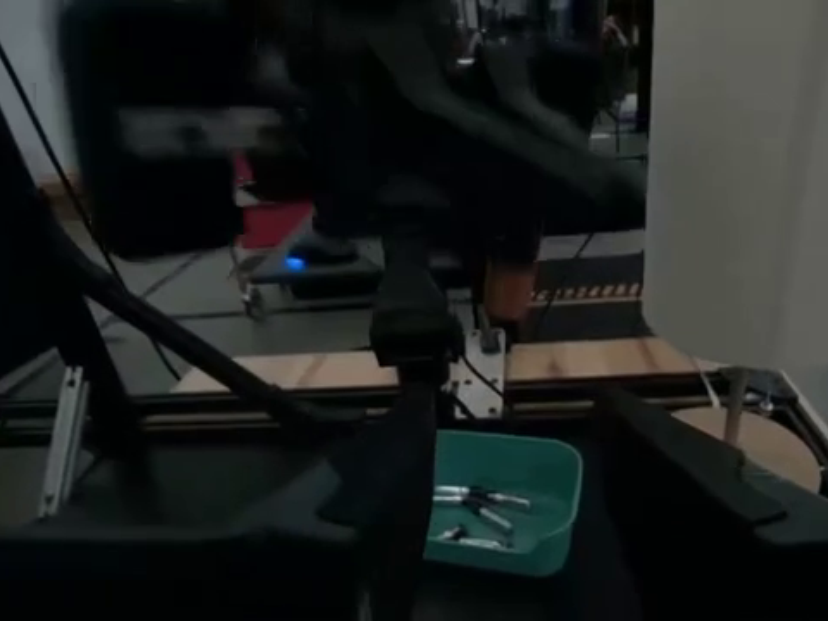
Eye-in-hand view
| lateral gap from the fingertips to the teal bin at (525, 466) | 5 centimeters right |
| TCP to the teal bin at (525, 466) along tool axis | 32 centimeters |
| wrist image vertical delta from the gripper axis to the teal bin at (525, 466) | 24 centimeters down |
